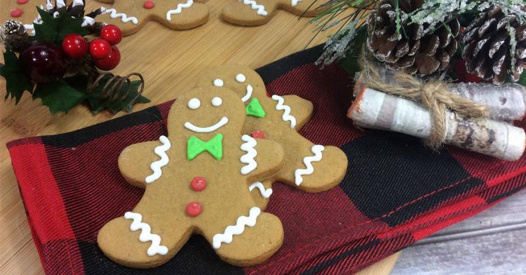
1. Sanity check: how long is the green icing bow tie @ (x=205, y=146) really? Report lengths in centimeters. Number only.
2.2
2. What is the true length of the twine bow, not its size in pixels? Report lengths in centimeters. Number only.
8.6
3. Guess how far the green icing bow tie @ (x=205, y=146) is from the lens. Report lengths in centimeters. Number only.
44.2
